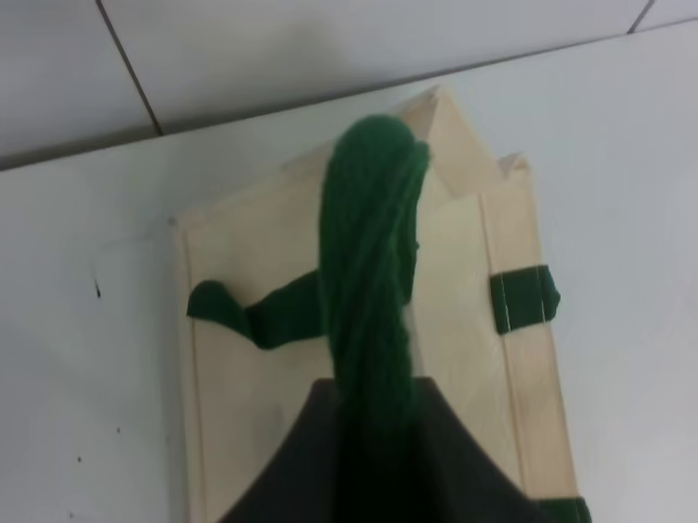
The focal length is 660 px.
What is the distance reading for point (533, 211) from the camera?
51.4cm

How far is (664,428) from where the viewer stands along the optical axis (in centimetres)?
48.0

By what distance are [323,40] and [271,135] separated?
3.44 inches

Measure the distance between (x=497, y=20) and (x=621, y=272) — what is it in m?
0.230

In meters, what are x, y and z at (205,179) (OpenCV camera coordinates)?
(-0.114, -0.063, 0.530)

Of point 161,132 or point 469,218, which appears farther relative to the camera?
point 161,132

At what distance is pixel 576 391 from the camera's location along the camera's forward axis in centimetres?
48.5

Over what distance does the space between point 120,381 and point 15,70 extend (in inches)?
9.63

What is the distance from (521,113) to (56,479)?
1.471 feet

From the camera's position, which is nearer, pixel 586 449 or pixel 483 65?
pixel 586 449

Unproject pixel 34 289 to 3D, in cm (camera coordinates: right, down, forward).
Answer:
(-23.5, 2.3, 50.1)

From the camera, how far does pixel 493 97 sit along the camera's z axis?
554 millimetres

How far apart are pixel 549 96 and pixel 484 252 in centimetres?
15.9

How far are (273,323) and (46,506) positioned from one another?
0.201 metres

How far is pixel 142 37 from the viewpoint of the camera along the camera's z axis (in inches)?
19.50

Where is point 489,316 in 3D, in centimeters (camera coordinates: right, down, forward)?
(10.1, 4.2, 47.8)

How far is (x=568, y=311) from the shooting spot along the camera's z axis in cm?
50.2

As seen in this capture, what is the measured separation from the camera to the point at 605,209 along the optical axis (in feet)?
1.726

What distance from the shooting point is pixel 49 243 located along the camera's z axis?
512 mm

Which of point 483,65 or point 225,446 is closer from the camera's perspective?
point 225,446

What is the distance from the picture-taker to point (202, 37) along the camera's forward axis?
509mm
